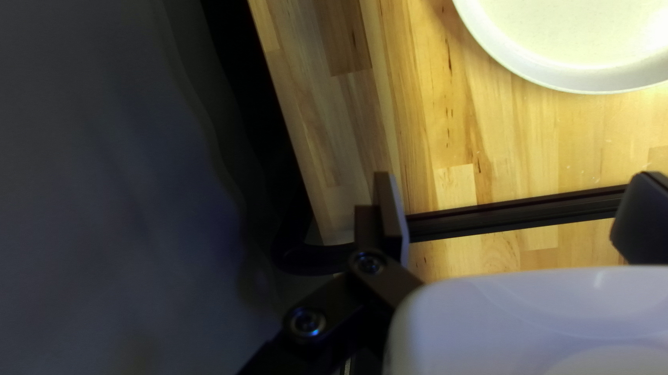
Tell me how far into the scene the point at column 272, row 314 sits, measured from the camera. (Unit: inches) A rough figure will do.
20
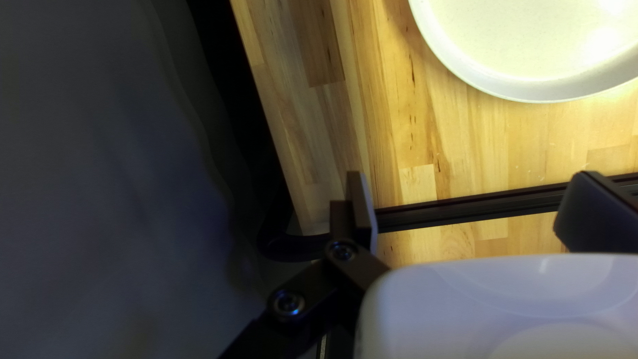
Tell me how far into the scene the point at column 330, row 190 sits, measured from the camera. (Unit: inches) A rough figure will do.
15
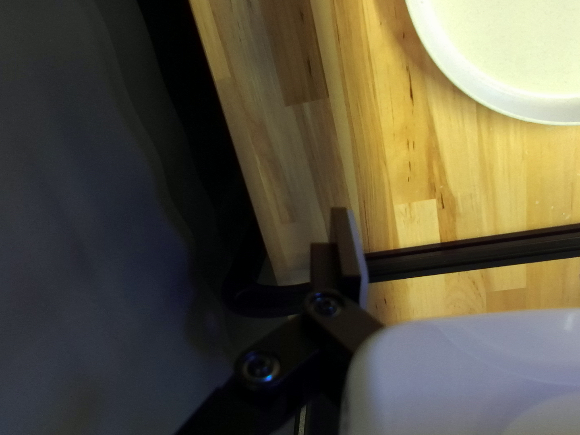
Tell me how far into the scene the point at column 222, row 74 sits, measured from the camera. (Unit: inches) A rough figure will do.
13
